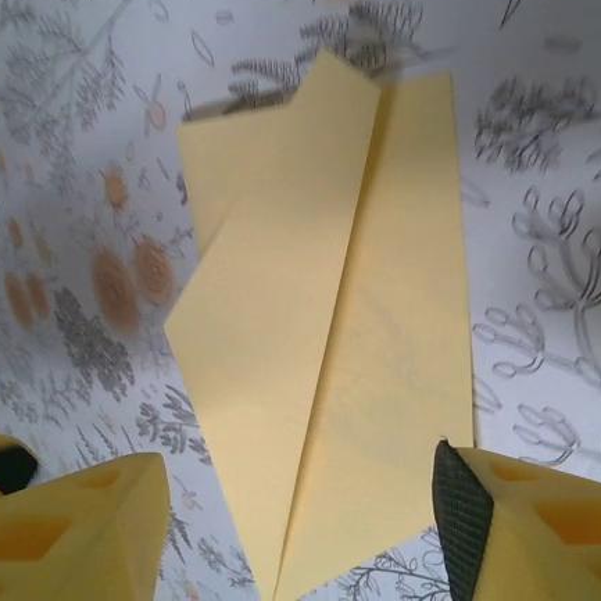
> In gripper-forward terms, how far away is the paper plane at pixel (322, 337) from the tips? Tell me briefly.
Roughly 6.5 centimetres ahead of the tips.
> distance left right from fingers to the paper plane at pixel (322, 337)? Tell me briefly.
Roughly 0.6 centimetres right.
